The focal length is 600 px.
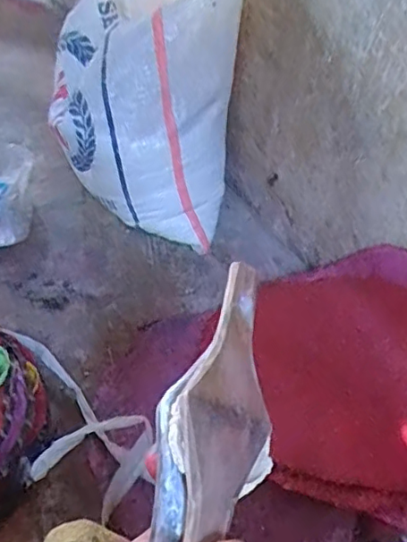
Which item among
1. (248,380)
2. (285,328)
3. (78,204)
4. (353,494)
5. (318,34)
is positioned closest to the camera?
(248,380)

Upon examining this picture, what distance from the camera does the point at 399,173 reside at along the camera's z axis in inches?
29.36

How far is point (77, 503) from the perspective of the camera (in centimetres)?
64.0

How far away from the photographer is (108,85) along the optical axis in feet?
2.72

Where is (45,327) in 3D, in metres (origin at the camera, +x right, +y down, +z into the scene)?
(-0.217, 0.078, 0.814)

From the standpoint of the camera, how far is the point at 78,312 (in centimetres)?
84.5

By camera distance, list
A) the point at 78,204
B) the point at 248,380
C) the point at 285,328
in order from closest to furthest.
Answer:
1. the point at 248,380
2. the point at 285,328
3. the point at 78,204

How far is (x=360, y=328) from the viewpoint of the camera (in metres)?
0.81

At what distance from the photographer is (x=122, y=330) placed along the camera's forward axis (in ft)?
2.73

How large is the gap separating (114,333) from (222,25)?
0.46m

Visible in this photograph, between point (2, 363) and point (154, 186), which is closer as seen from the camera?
point (2, 363)

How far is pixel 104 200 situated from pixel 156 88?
0.20 metres

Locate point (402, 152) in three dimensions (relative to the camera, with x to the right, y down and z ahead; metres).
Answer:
(0.241, -0.144, 0.734)

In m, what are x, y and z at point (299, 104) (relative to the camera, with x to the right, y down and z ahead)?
(0.137, -0.239, 0.862)

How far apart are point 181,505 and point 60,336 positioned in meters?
0.49

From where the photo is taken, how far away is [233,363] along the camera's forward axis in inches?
16.08

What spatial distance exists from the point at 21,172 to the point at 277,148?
418 millimetres

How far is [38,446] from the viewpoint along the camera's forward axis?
0.67 meters

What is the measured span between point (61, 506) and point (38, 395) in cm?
13.2

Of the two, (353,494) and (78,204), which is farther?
(78,204)

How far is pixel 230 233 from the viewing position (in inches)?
38.91

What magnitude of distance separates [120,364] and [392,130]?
0.45 meters

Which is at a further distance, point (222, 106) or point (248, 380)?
point (222, 106)
